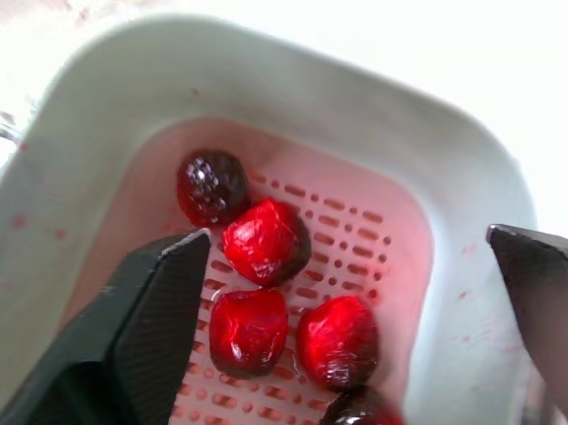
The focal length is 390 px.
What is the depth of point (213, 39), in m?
0.10
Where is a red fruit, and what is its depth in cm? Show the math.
Position in the image: (267, 242)
Opposite edges: (237, 269), (300, 221)
Size in pixels = √((300 - 237)² + (269 - 221)²) = 79 px
True size ≈ 2.8 cm
Depth = focal length × true size / size in pixels = 390 × 2.8 / 79 = 13.8 cm
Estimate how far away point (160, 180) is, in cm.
14.0
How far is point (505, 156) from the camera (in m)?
0.10
